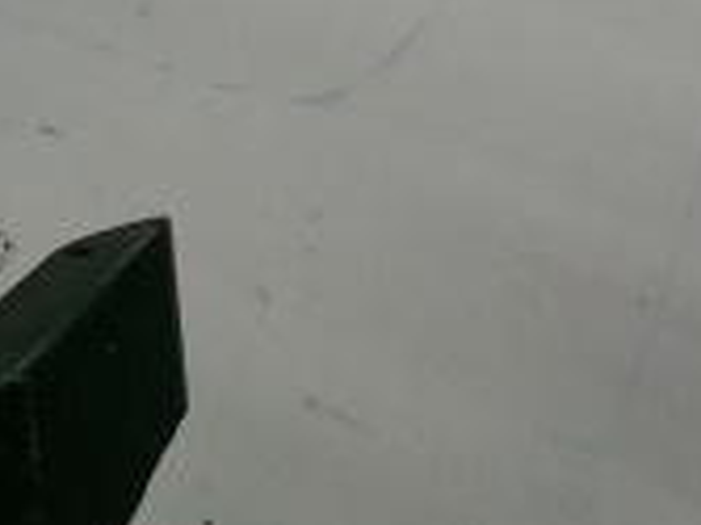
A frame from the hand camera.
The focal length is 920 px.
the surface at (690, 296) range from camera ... 7.2 inches
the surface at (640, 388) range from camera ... 7.2 inches
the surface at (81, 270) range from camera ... 3.5 inches
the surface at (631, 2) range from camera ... 7.8 inches
